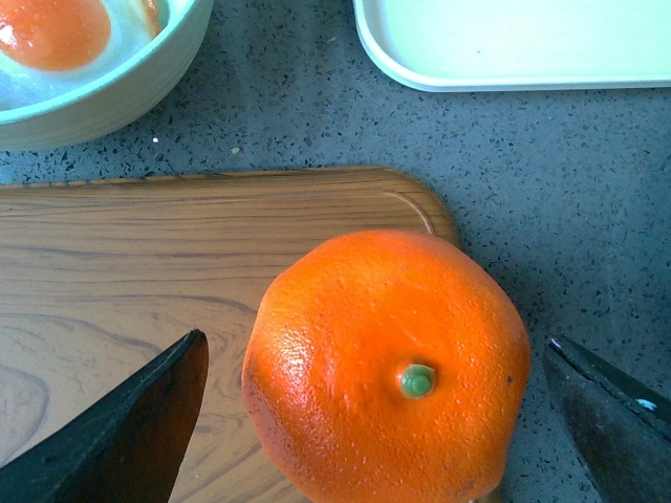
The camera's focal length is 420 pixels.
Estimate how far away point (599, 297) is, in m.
0.184
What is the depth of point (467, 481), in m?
0.087
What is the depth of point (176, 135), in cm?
17.1
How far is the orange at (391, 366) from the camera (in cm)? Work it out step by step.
True span ≈ 6.7 cm
Edge pixels: (243, 366), (528, 366)
Span in the image = 528 − 243 = 285 px
Distance = focal length × true span ÷ span in the image = 420 × 6.7 ÷ 285 = 9.9 cm
